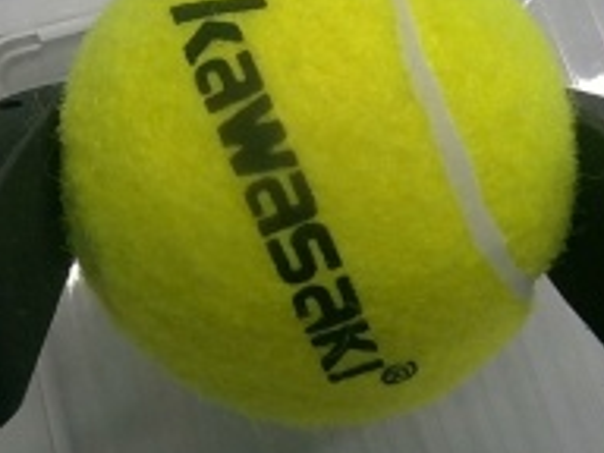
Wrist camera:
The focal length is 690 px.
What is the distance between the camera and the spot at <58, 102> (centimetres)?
9.8
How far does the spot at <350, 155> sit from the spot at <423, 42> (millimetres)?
15
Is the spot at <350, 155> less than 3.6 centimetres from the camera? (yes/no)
no
